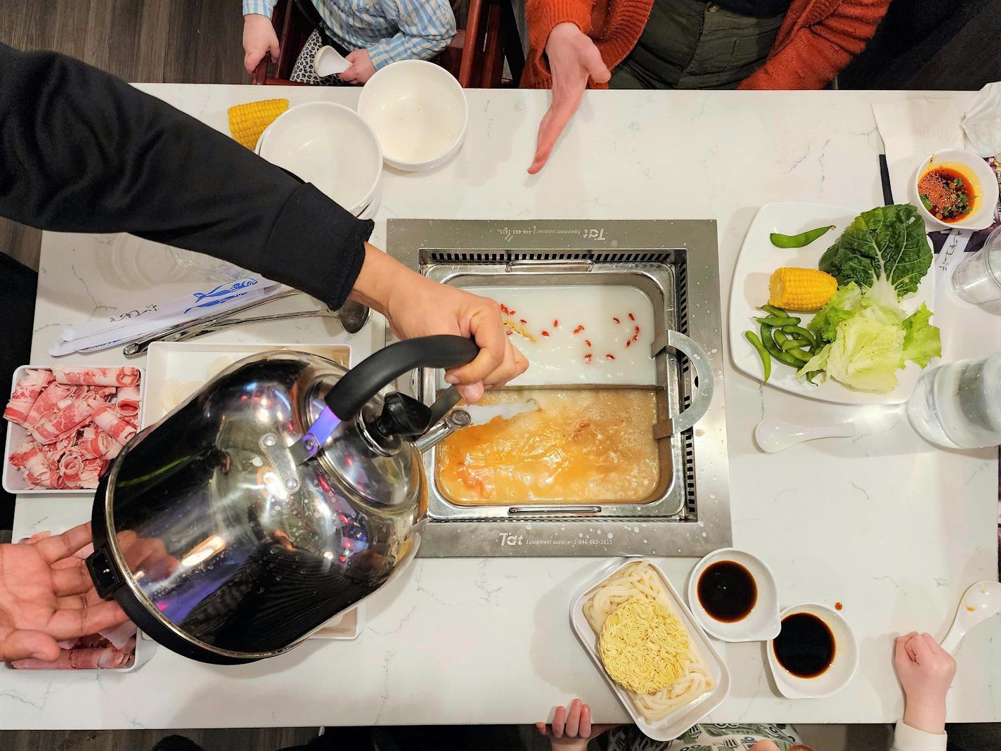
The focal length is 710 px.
Seen from the camera, the metal tongs at (224, 319) lies at a depth of 0.723m.
From where the picture was taken, the white rectangular plate at (203, 361) is about 0.696m away.
Seen from the camera, the white plastic food tray at (696, 636) lies at a depth of 0.647m.
Between the chopstick paper wrapper at (161, 316) and the stainless steel kettle at (270, 501), the one closer to the camera is the stainless steel kettle.
The distance between the lens and point (748, 3) is 0.840m.
Point (737, 228) appears at a camera distance of 0.763m.
